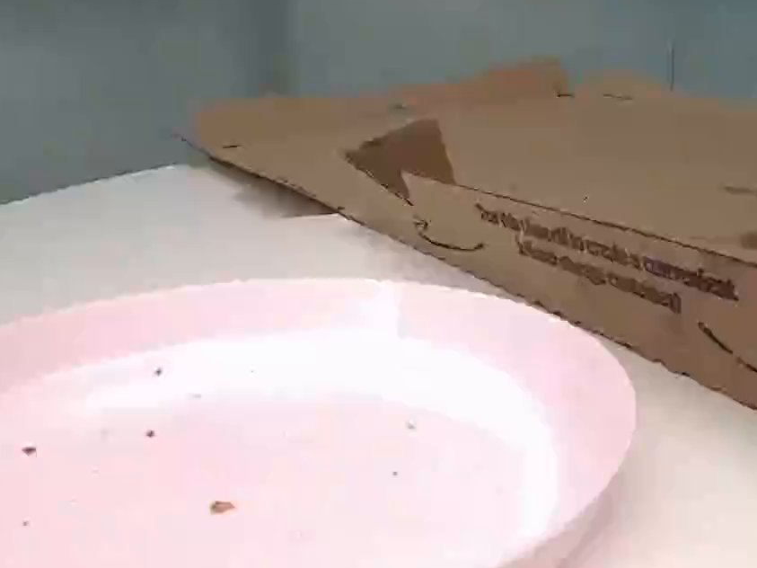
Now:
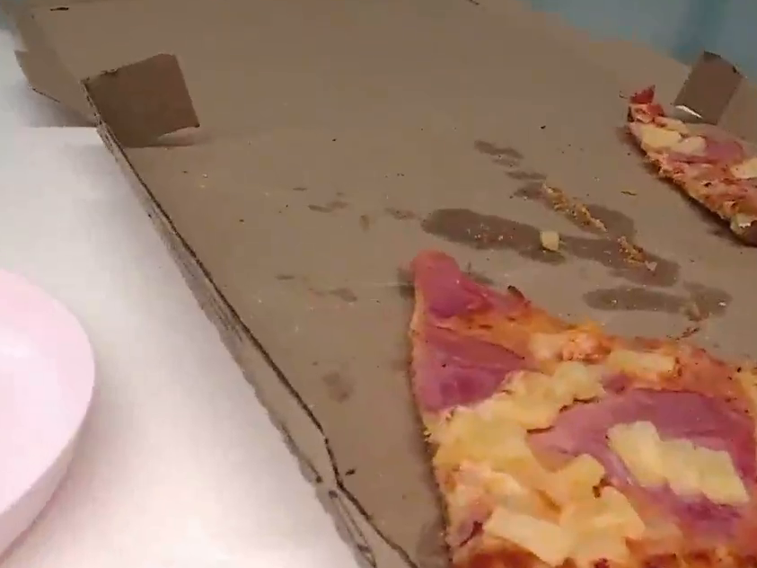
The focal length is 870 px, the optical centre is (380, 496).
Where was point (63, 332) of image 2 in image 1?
[481, 337]
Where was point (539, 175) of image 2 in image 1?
out of view
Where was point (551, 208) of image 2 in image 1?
out of view
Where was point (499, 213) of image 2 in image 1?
out of view
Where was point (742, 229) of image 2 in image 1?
out of view
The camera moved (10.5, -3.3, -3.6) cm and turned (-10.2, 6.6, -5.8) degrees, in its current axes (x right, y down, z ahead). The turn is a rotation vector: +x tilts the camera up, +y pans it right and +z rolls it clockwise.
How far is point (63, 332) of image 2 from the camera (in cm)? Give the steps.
In image 1: (481, 337)
Lens distortion: small
Corrected for the turn = (481, 337) rotated by (10.2, -6.6, 5.8) degrees = (407, 178)
Parallax in x = 407 − 63 = 344 px
Pixels from centre = 407 − 380 = 27 px
Depth = (focal length × move right − pixels from centre × move ahead) / parallax = (870 × 10.5 − 27 × (-3.6)) / 344 = (9135 − (-97.2)) / 344 = 9232.2 / 344 = 26.8 cm
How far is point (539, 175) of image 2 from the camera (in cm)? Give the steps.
In image 1: out of view, so can't triangulate
Depth ≈ 45.2 cm
